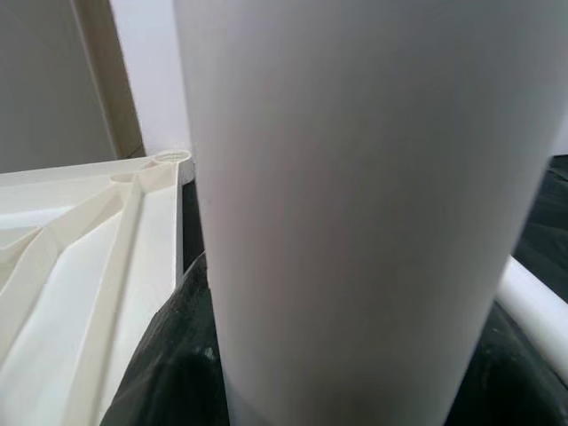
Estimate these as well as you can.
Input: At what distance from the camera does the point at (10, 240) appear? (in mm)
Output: The point at (10, 240) sits about 416 mm away.
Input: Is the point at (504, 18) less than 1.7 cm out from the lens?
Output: no
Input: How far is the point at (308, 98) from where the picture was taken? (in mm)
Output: 44 mm or so.
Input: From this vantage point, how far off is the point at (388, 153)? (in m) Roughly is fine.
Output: Estimated at 0.04 m.
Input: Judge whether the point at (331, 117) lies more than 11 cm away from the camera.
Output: no
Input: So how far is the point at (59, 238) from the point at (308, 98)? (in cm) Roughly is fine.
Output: About 47 cm.
